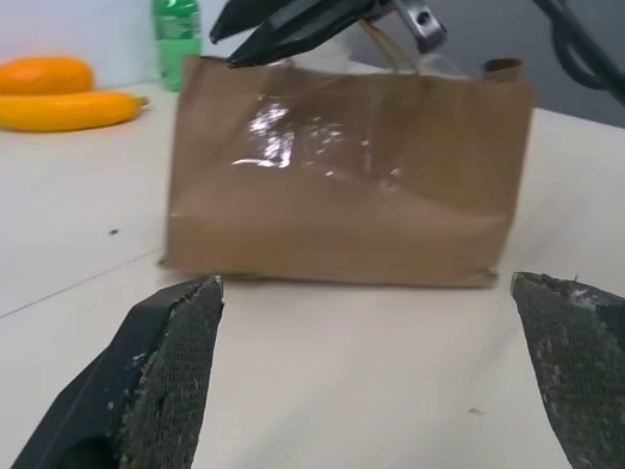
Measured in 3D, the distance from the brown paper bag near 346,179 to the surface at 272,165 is 4.2cm.
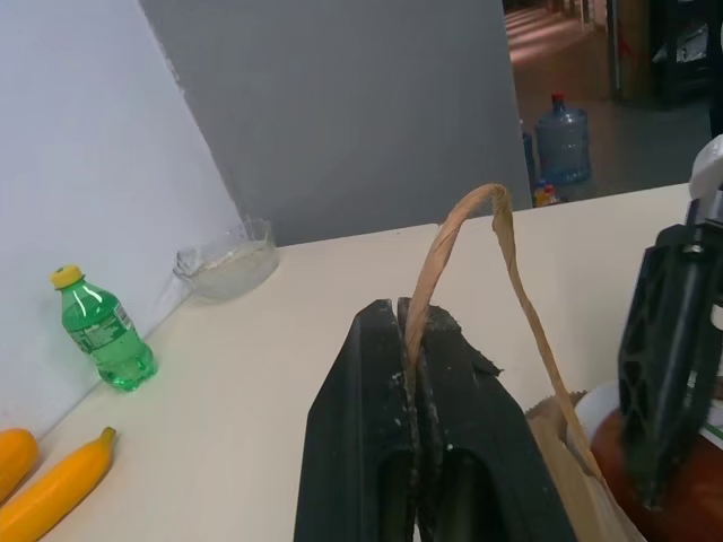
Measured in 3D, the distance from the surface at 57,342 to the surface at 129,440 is 17.4cm.
